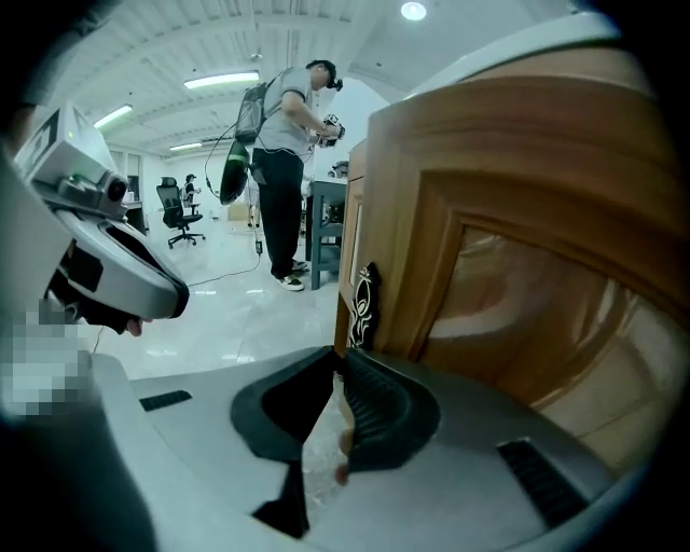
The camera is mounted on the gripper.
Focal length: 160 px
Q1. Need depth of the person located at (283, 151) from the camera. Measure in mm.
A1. 840 millimetres.

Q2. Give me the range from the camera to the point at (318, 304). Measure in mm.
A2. 1055 millimetres.

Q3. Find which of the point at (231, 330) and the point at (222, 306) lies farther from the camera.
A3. The point at (222, 306).

